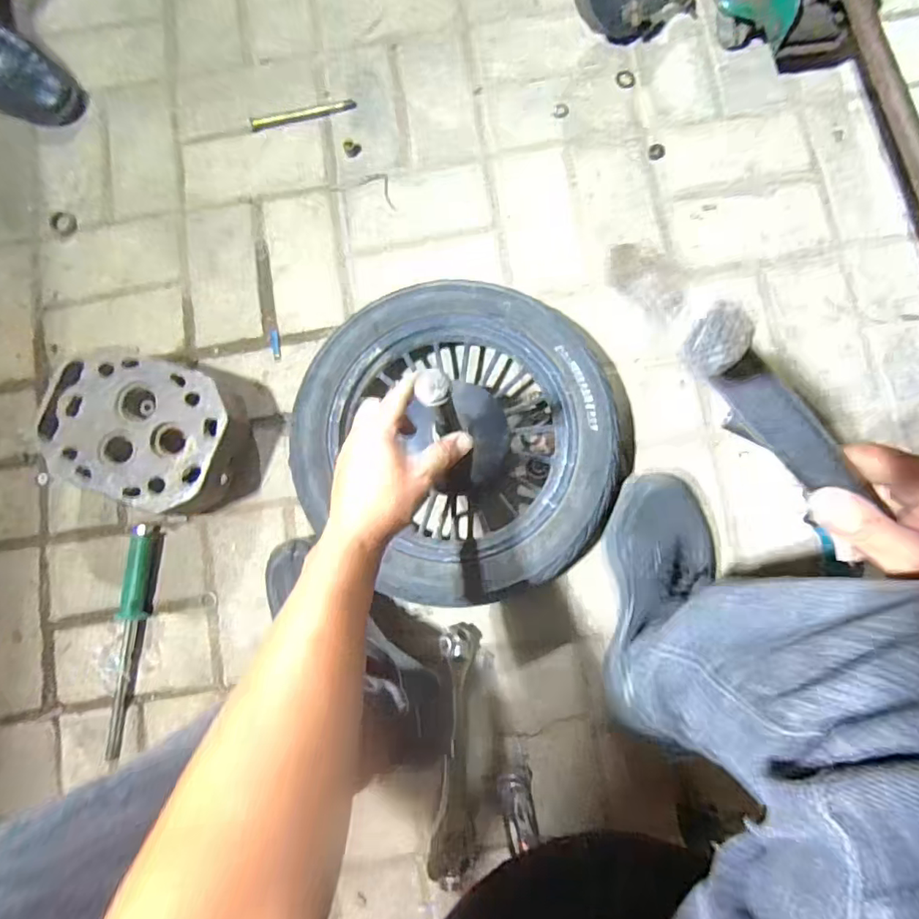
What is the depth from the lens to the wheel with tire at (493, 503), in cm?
59.0
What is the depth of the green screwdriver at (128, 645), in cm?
60.0
